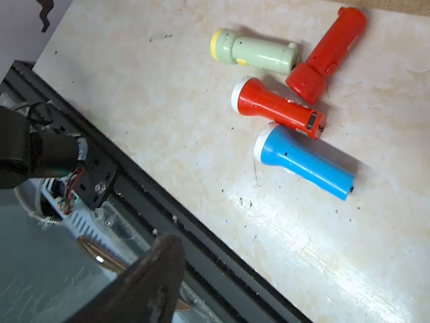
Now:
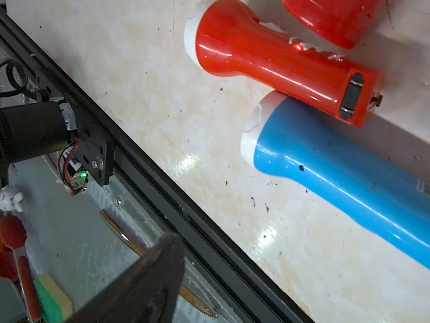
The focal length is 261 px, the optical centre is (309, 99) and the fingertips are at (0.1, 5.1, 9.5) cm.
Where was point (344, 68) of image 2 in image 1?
[308, 110]
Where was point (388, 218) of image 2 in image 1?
[324, 175]
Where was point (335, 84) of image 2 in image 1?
[304, 117]
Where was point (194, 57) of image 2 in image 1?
[234, 104]
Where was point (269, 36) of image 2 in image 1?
[276, 96]
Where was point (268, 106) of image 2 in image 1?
[271, 126]
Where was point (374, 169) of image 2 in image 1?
[319, 156]
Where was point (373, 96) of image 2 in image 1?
[320, 125]
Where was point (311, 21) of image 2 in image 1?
[298, 91]
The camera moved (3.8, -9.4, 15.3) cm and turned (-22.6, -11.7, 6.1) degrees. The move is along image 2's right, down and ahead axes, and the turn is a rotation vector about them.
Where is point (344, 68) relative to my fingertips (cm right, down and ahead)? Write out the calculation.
Match in image 1: (308, 110)
Lens distortion: small
With the camera's turn undone = (308, 110) rotated by (22.6, 11.7, -6.1) degrees = (360, -1)
Disparity in y = -1 - 68 = -69 px
Pixels from centre = -1 - 99 = -100 px
Depth = (focal length * move down - pixels from centre * move ahead) / disparity = (261 * (-9.4) - (-100) * 15.3) / (-69) = (-2453.4 - (-1530)) / (-69) = -923.4 / (-69) = 13.4 cm
Right of the camera = (x - centre x) * depth / focal length = (344 - 309) * 13.4 / 261 = 1.8 cm
Down from the camera = (y - centre y) * depth / focal length = (68 - 99) * 13.4 / 261 = -1.6 cm
Offset = (right, down, depth) - fingertips = (1.8, -1.6, 13.4) - (0.1, 5.1, 9.5) = (1.7, -6.7, 3.9) cm
Is that point where the fingertips would close? no
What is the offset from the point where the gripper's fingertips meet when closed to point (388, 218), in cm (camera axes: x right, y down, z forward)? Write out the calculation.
Match in image 1: (324, 175)
Lens distortion: small
With the camera's turn undone = (324, 175) rotated by (22.6, 11.7, -6.1) degrees = (381, 66)
Disparity in y = 66 - 218 = -152 px
Pixels from centre = 66 - 99 = -33 px
Depth = (focal length * move down - pixels from centre * move ahead) / disparity = (261 * (-9.4) - (-33) * 15.3) / (-152) = (-2453.4 - (-504.9)) / (-152) = -1948.5 / (-152) = 12.8 cm
Right of the camera ≈ 3.9 cm
Down from the camera ≈ 5.4 cm
Offset = (right, down, depth) - fingertips = (3.9, 5.4, 12.8) - (0.1, 5.1, 9.5) = (3.8, 0.3, 3.3) cm
Is that point where the fingertips would close? no
